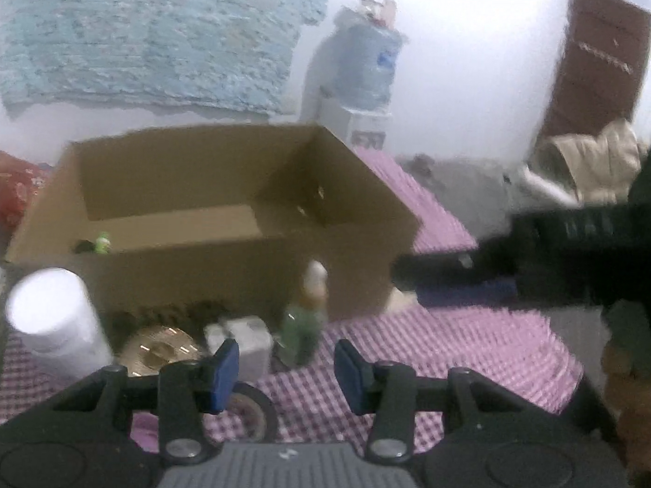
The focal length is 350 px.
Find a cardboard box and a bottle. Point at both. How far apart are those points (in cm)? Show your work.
Cardboard box: pixel (207, 212), depth ≈ 43.7 cm
Bottle: pixel (302, 323), depth ≈ 24.6 cm
Gap in the image plane ≈ 16.0 cm
Depth gap = 43.7 − 24.6 = 19.1 cm
Total distance = √(gap in the image plane² + depth gap²) = √(16.0² + 19.1²) = 24.9 cm
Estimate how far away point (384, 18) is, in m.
1.16
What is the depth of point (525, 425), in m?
0.06
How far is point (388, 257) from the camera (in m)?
0.28
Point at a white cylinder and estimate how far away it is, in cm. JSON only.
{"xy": [49, 308], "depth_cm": 17.1}
